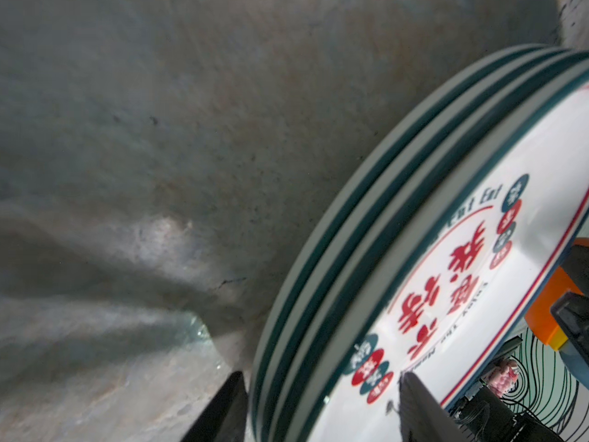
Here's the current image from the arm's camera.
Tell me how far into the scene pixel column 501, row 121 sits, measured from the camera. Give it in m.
0.06 meters

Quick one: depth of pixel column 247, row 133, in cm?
8 centimeters

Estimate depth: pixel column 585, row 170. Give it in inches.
5 inches

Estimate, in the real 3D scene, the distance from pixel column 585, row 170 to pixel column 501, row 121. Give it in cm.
12 centimeters

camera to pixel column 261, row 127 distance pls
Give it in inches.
3 inches

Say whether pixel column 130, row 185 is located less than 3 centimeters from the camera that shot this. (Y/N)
N

